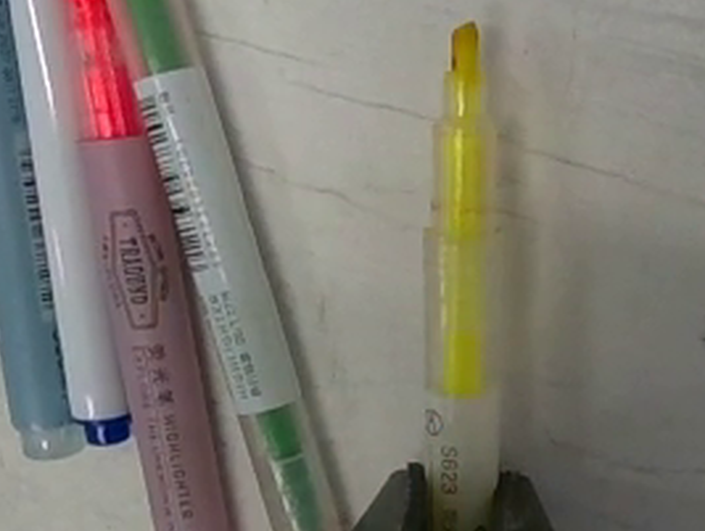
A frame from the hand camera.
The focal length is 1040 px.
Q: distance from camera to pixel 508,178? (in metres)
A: Its depth is about 0.136 m.
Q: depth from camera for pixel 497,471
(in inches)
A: Roughly 5.7 in from the viewpoint.
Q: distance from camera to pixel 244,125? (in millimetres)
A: Estimated at 153 mm.
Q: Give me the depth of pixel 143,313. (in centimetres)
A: Somewhere near 15.8 cm.
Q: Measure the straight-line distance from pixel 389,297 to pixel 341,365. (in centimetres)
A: Somewhere around 1.4 cm.
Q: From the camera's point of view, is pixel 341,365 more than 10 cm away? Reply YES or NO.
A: YES
